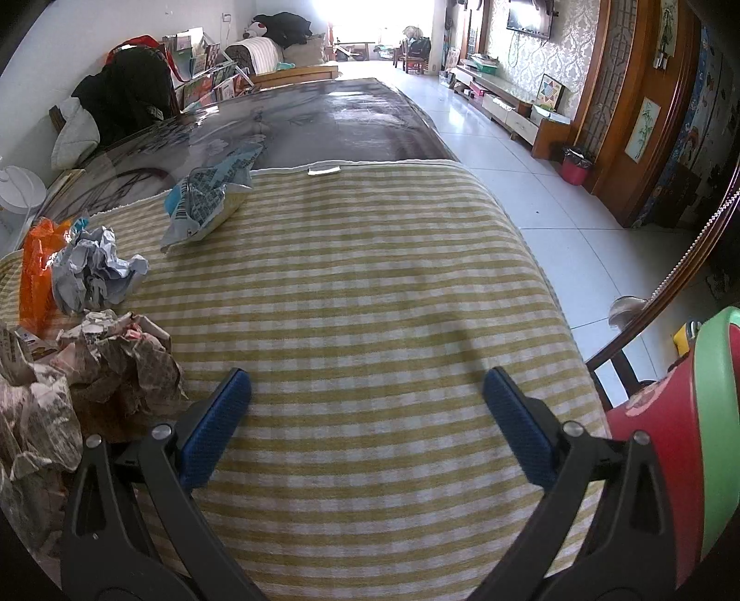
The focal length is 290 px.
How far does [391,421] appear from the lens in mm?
105

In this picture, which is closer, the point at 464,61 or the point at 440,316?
the point at 440,316

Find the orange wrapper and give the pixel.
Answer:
[37, 277]

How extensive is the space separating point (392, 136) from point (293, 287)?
7.92 inches

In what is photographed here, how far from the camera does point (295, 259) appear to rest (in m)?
0.16

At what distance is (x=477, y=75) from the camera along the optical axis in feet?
7.50

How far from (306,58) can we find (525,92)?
223.0cm

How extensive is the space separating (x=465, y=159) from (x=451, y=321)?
1935mm

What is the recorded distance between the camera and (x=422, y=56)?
3.34 metres

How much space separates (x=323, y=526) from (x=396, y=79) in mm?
4464

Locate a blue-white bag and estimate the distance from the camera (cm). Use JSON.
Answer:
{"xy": [208, 199], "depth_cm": 13.9}

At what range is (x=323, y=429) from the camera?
103 millimetres

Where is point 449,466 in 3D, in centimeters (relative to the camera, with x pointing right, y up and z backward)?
(3.2, -6.9, -9.3)

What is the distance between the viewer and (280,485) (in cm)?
8.8

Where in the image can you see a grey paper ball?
(92, 272)

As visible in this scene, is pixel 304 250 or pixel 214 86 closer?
pixel 304 250

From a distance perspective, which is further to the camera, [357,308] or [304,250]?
[304,250]

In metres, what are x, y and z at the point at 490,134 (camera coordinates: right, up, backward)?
(1.079, 1.357, -2.056)

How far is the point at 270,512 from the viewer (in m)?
0.08

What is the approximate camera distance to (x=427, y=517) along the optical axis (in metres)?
0.08
